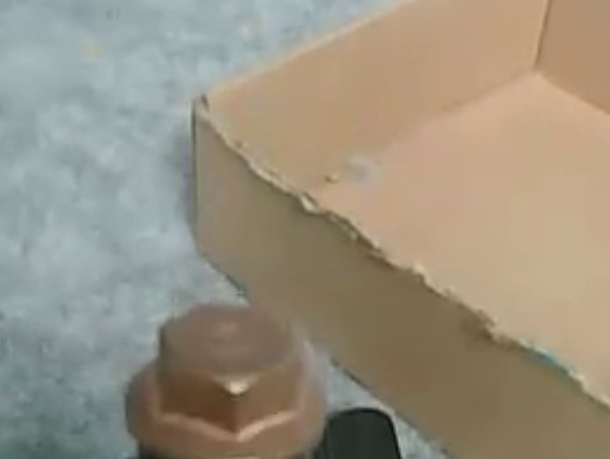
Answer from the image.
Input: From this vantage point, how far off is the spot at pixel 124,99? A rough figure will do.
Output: 0.39 metres.
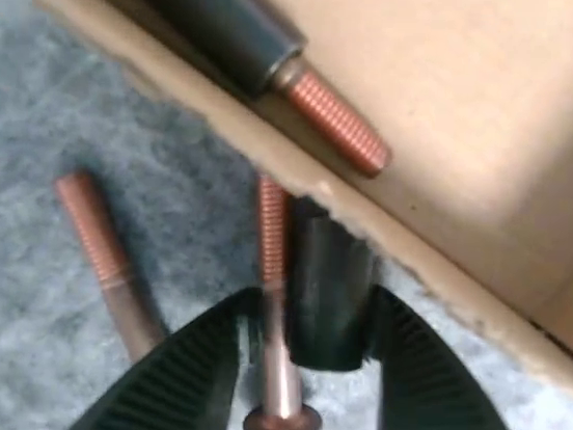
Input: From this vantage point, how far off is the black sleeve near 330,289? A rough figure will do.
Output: 0.12 metres.
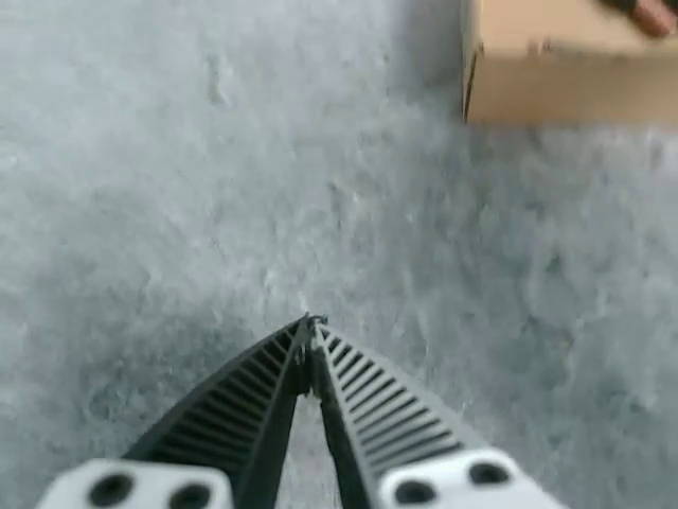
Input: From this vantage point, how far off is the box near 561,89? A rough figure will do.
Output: 0.20 metres.
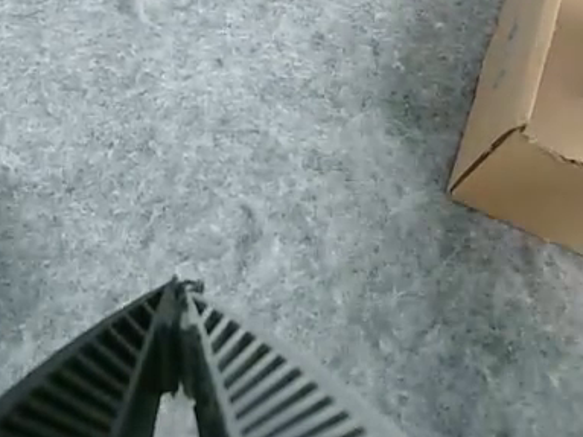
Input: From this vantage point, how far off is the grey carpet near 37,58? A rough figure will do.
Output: 0.23 metres.
